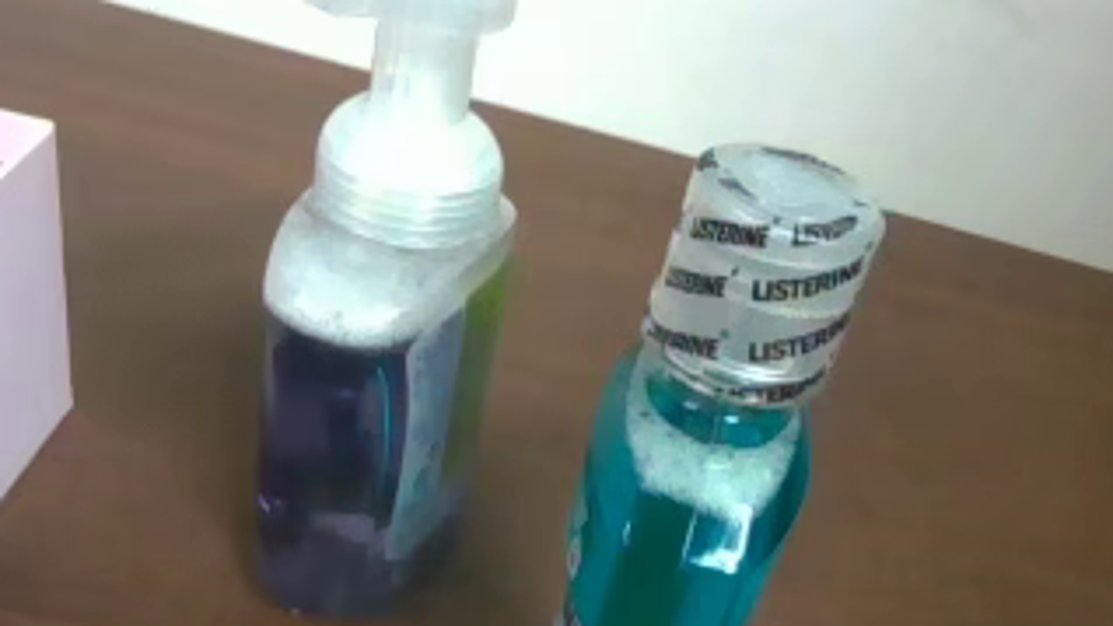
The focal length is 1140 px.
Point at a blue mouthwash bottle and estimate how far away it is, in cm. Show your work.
Pixel: (694, 484)
Edge pixels: (571, 522), (763, 579)
Size in pixels = √((763 − 571)² + (579 − 522)²) = 200 px
Actual size ≈ 3.5 cm
Distance from the camera = focal length × actual size ÷ size in pixels = 1140 × 3.5 ÷ 200 = 19.9 cm
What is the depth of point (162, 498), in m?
0.324
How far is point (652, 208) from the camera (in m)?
0.555
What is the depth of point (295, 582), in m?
0.300
